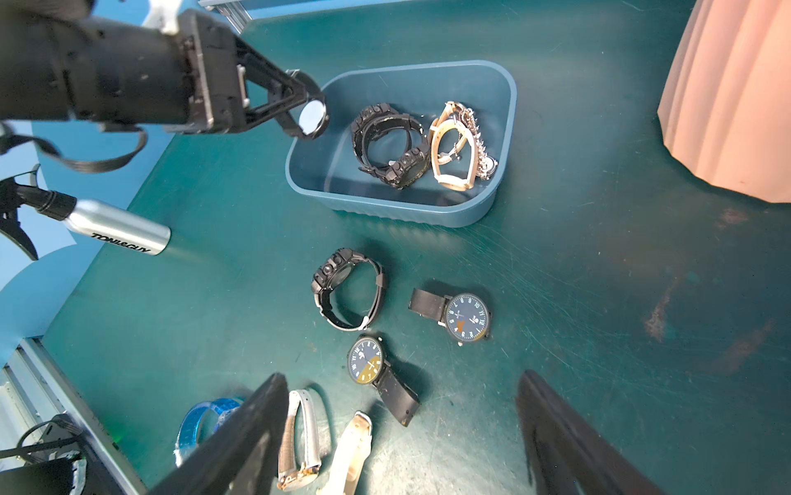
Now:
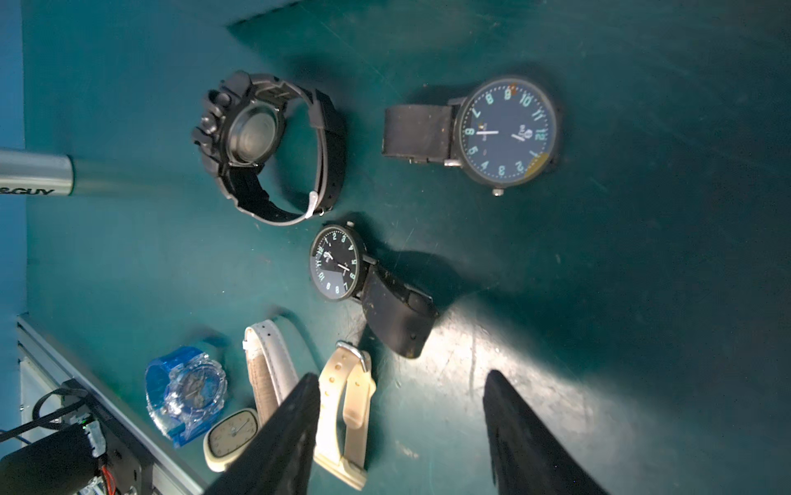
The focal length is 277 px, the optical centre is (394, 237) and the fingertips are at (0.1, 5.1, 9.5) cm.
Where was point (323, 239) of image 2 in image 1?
[361, 343]
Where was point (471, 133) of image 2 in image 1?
[452, 313]
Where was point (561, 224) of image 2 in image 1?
[487, 368]
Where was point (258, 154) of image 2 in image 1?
[336, 284]
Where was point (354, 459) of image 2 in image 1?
out of view
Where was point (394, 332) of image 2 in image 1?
[398, 408]
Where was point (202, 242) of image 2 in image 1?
[265, 322]
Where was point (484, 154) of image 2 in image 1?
[456, 324]
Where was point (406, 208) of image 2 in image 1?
[413, 338]
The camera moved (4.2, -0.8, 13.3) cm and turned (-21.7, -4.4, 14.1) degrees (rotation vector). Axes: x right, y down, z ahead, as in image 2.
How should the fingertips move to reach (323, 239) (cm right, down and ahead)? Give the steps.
Same point in image 1: (361, 343)
Lens distortion: small
With the camera's turn undone = (361, 343) rotated by (21.7, 4.4, -14.1) degrees = (396, 236)
Disparity in x = 396 - 323 = 73 px
Pixels from centre = 396 - 394 = 2 px
Depth = (focal length × move right - pixels from centre × move ahead) / disparity = (277 × 4.2 - 2 × 13.3) / 73 = (1163.4 - 26.6) / 73 = 1136.8 / 73 = 15.6 cm
Right of the camera = (x - centre x) × depth / focal length = (323 - 394) × 15.6 / 277 = -4.0 cm
Down from the camera = (y - centre y) × depth / focal length = (239 - 237) × 15.6 / 277 = 0.1 cm
From the fingertips = (right, down, depth) - fingertips = (-4.0, 0.1, 15.6) - (0.1, 5.1, 9.5) = (-4.1, -5.0, 6.1) cm
Between the fingers? no
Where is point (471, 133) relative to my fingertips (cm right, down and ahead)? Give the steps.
Same point in image 1: (452, 313)
Lens distortion: small, but non-square pixels can throw off triangulation
Estimated depth ≈ 11.2 cm
Right of the camera ≈ 3.1 cm
Down from the camera ≈ -3.9 cm
From the fingertips = (right, down, depth) - fingertips = (3.1, -3.9, 11.2) - (0.1, 5.1, 9.5) = (3.0, -9.0, 1.7) cm
Between the fingers? no
